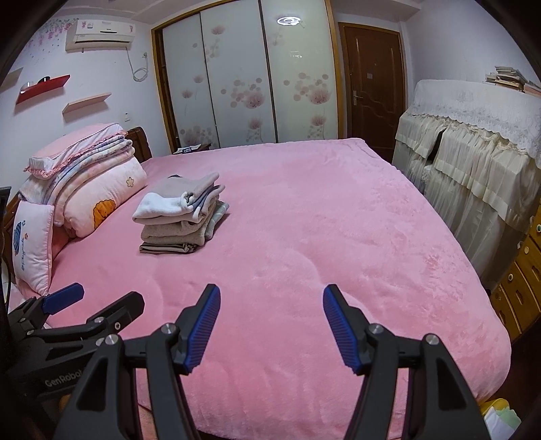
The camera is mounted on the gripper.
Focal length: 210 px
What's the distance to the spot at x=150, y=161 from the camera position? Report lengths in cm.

about 169.4 cm

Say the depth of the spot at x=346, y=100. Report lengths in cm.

about 227.1 cm

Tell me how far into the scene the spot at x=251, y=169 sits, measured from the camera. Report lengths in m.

about 1.090 m

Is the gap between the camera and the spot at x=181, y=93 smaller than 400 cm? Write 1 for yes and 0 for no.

1

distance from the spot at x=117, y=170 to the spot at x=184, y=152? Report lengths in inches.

about 46.3 in

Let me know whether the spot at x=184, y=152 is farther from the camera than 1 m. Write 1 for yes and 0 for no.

1

